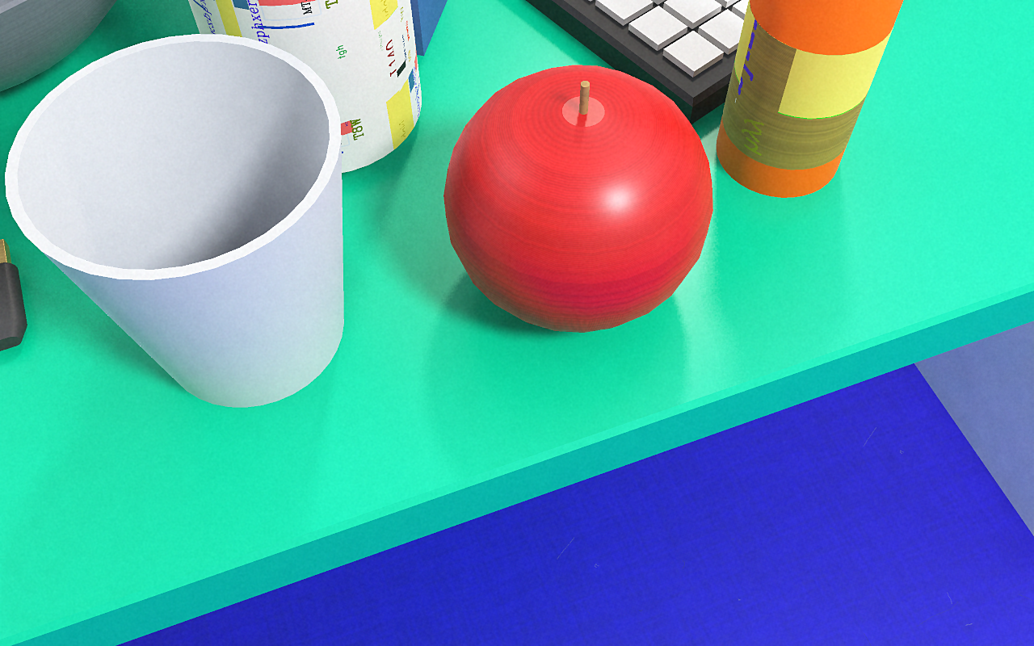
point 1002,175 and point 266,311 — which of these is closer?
point 266,311

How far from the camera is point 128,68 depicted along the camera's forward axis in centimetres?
27.5

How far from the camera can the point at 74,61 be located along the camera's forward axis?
397 mm

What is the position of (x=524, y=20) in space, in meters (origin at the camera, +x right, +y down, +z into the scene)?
(0.003, -0.125, 0.409)

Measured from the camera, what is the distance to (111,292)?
240 mm

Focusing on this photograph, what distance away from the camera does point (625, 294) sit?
28.0 centimetres

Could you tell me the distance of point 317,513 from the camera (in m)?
0.291

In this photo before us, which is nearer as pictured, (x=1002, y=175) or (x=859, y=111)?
(x=859, y=111)

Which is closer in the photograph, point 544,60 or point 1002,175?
point 1002,175

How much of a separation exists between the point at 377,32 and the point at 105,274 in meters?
0.129

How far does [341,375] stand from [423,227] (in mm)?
65

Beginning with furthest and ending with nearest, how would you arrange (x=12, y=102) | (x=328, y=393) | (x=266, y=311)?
(x=12, y=102) > (x=328, y=393) > (x=266, y=311)

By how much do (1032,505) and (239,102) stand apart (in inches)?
35.49

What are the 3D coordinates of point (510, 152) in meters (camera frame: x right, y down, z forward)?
(-0.002, -0.047, 0.274)

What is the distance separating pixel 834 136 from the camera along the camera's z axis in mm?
333

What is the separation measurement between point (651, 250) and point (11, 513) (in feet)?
0.666

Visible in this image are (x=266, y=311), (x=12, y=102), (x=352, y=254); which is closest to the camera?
(x=266, y=311)

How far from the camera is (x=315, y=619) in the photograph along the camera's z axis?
0.917m

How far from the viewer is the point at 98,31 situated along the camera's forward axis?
407 millimetres

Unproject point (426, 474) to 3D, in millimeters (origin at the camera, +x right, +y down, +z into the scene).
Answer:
(-27, 46, 298)

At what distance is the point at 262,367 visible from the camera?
11.30 inches

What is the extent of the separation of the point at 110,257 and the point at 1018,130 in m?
0.325

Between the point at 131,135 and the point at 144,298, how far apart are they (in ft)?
0.235
